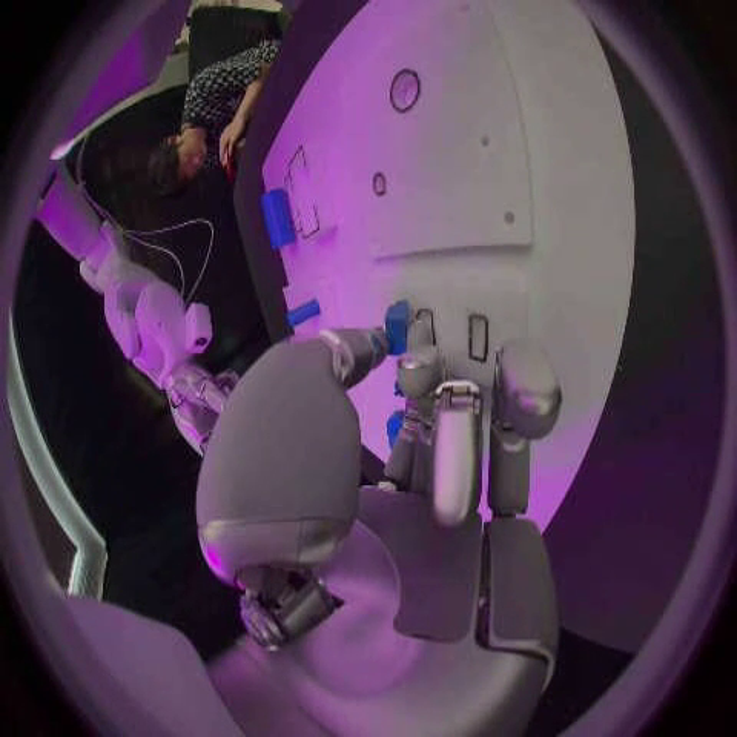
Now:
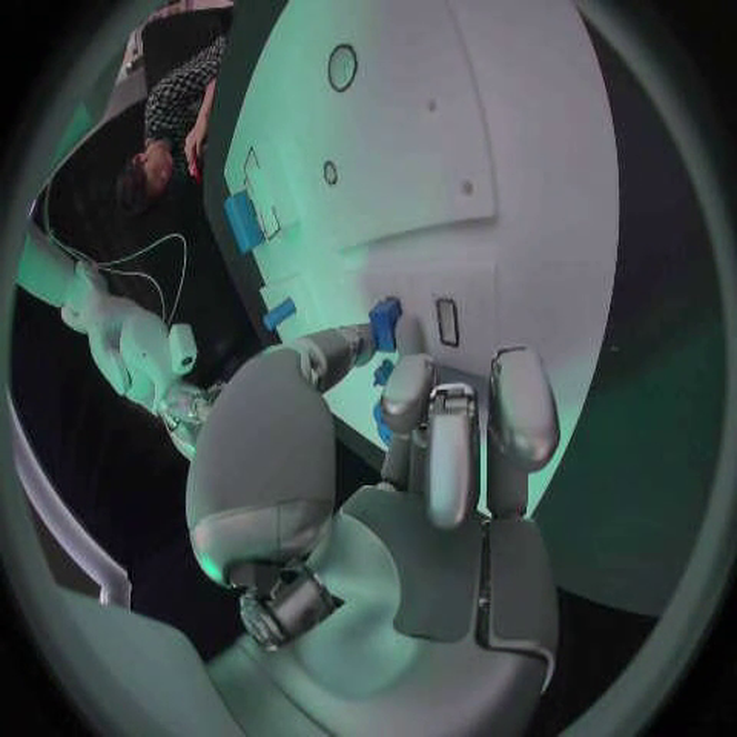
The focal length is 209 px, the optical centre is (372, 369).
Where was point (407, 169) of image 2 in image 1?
[456, 193]
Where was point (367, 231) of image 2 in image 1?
[409, 243]
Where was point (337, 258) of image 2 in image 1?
[372, 266]
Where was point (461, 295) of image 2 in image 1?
[493, 313]
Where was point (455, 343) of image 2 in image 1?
[482, 358]
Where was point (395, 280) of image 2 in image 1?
[430, 293]
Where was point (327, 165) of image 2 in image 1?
[377, 176]
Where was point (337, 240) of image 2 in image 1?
[376, 248]
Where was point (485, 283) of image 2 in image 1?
[516, 304]
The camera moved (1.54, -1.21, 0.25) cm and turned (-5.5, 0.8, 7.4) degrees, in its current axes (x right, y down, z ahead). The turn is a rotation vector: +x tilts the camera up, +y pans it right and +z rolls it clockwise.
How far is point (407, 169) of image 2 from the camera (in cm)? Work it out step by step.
In image 1: (456, 193)
Lens distortion: too large to triangulate
Depth ≈ 7.7 cm
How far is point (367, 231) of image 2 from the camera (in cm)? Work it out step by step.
In image 1: (409, 243)
Lens distortion: too large to triangulate
Depth ≈ 11.1 cm
